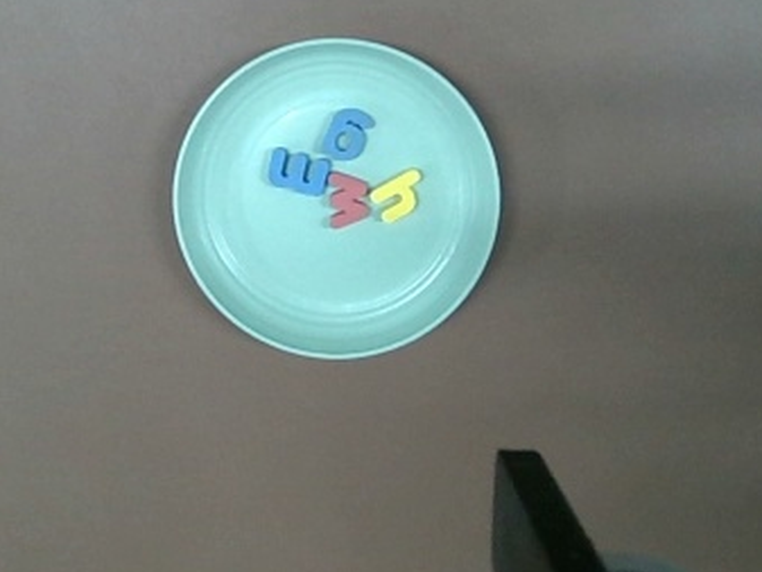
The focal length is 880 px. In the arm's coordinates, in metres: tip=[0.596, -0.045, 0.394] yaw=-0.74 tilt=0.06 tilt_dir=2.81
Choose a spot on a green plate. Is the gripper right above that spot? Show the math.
Green plate: at (240, 265)
Going straight down, the gripper lands at: (312, 190)
Gap right in the image ≈ -0.047 m
Gap up in the image ≈ -0.050 m
Image right, in the arm's axes = (cos(yaw), sin(yaw)) = (cos(-0.74), sin(-0.74)) = (0.738, -0.674)
Image up, in the arm's axes = (-sin(yaw), cos(yaw)) = (0.674, 0.738)
Move = gap right × image right + gap up × image up = -0.047 × (0.738, -0.674) + (-0.050) × (0.674, 0.738) = (-0.068, -0.005) m
Goal = tip + move = (0.596, -0.045) + (-0.068, -0.005) = (0.528, -0.050) m
Distance to move = √((-0.068)² + (-0.005)²) = 0.068 m
Lined up (within 0.02 m)? 0.068 ≥ 0.02, so no
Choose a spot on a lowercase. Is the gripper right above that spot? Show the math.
Lowercase: at (342, 184)
Going straight down, the gripper lands at: (312, 190)
Gap right in the image ≈ 0.019 m
Gap up in the image ≈ 0.003 m
Image right, in the arm's axes = (cos(yaw), sin(yaw)) = (cos(-0.74), sin(-0.74)) = (0.738, -0.674)
Image up, in the arm's axes = (-sin(yaw), cos(yaw)) = (0.674, 0.738)
Move = gap right × image right + gap up × image up = 0.019 × (0.738, -0.674) + 0.003 × (0.674, 0.738) = (0.016, -0.011) m
Goal = tip + move = (0.596, -0.045) + (0.016, -0.011) = (0.612, -0.056) m
Distance to move = √(0.016² + (-0.011)²) = 0.019 m
Lined up (within 0.02 m)? 0.019 < 0.02, so yes
